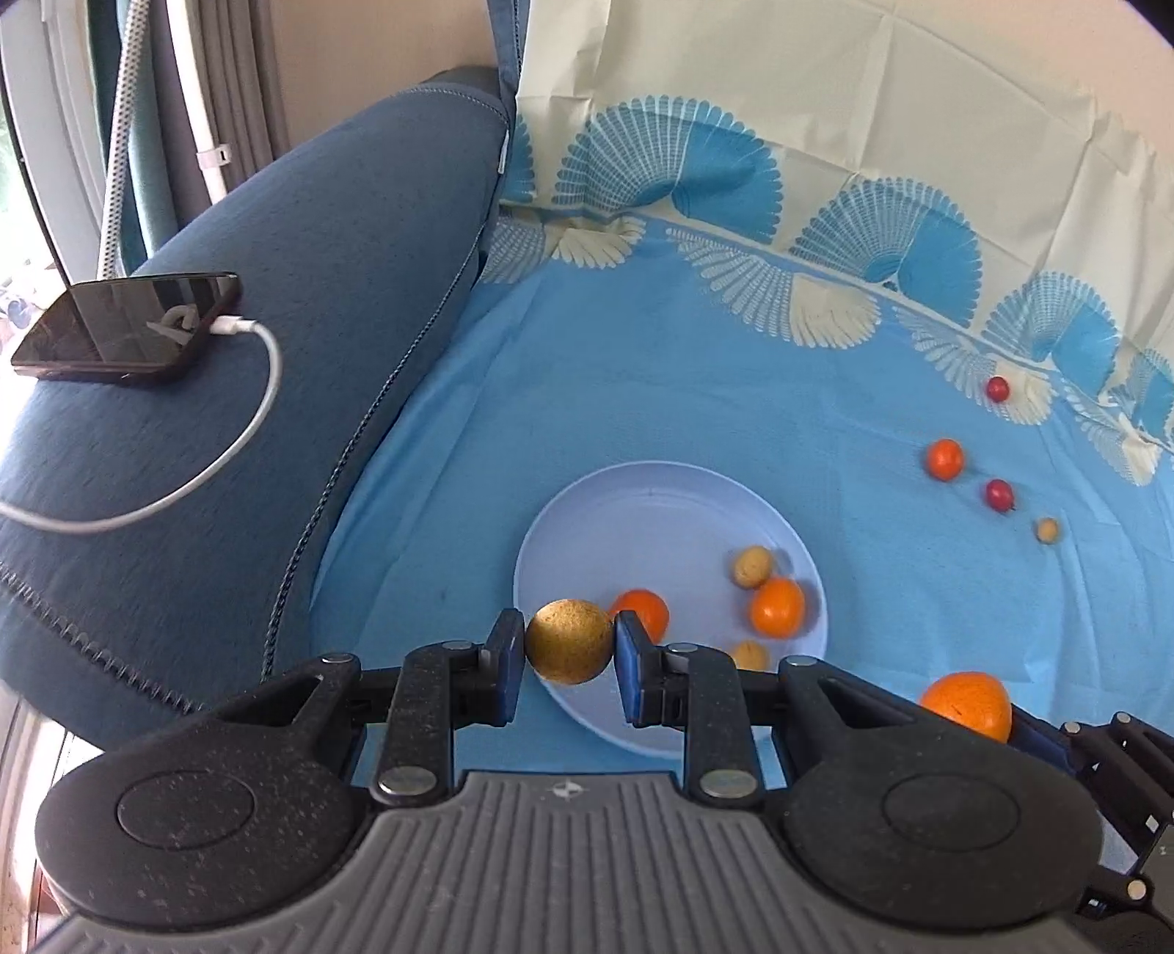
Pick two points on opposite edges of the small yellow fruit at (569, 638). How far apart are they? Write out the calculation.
Real span ≈ 2.2 cm
Edges: (569, 599), (569, 684)
Apparent span = 684 - 599 = 85 px
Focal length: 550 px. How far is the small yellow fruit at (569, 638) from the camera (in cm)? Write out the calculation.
Depth = focal length × real span / apparent span = 550 × 2.2 / 85 = 14.2 cm
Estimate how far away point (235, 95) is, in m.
0.545
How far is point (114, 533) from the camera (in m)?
0.166
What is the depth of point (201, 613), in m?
0.201
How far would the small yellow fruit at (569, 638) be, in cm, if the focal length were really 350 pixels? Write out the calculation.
Depth = focal length × real span / apparent span = 350 × 2.2 / 85 = 9.1 cm
